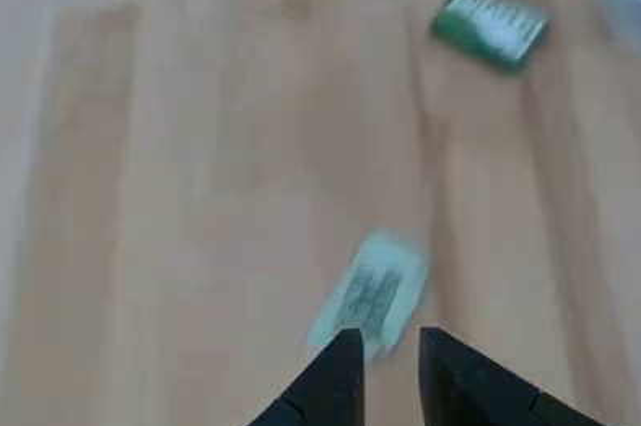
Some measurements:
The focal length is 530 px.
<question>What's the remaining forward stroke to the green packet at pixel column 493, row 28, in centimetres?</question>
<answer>17.3 centimetres</answer>
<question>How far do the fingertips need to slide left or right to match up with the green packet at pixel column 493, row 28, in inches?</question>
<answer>2.5 inches to the right</answer>
